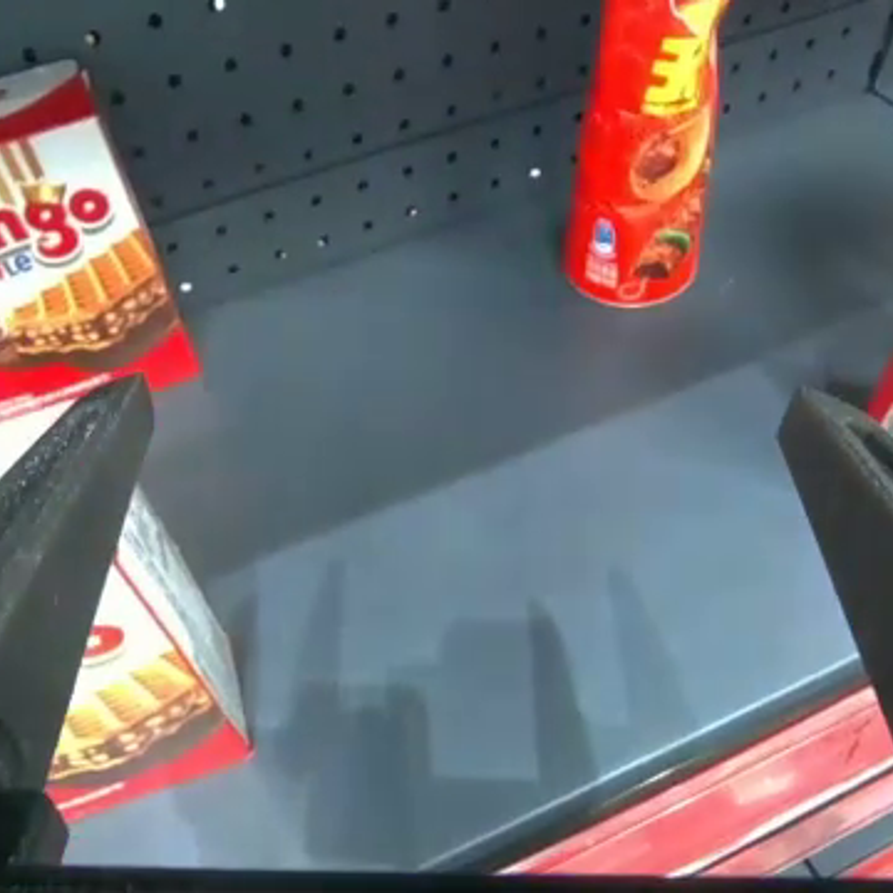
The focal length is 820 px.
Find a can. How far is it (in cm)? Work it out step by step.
Pixel: (646, 137)
Edge pixels: (582, 141), (710, 158)
Span in the image = √((710 - 582)² + (158 - 141)²) = 129 px
Physical span ≈ 5.3 cm
Distance = focal length × physical span / span in the image = 820 × 5.3 / 129 = 33.7 cm
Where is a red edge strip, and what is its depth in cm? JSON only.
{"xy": [812, 782], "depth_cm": 28.7}
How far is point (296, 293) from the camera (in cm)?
42.8
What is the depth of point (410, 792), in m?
0.268
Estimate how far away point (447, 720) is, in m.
0.282
